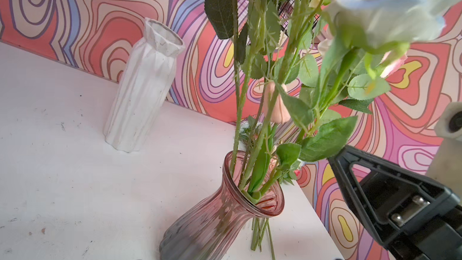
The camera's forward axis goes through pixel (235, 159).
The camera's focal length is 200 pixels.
Using the camera axes x right, y down, z forward, what are the x, y, z coordinates of the white ribbed vase in centimetres?
Answer:
(-16.2, -11.9, 34.9)
